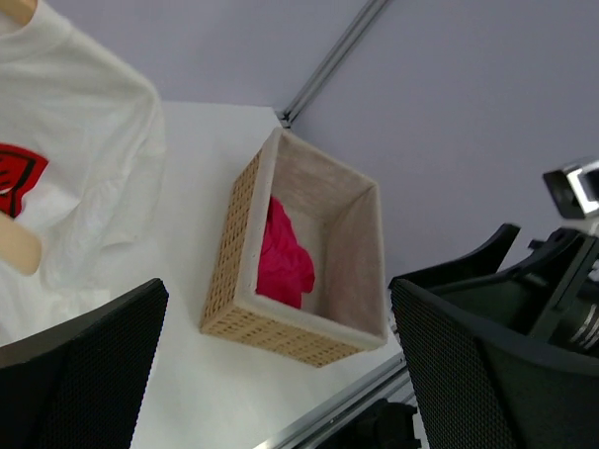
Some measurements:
[INFO] end effector tip to the t-shirt at pixel <66, 123> distance (centimetres): 32.7
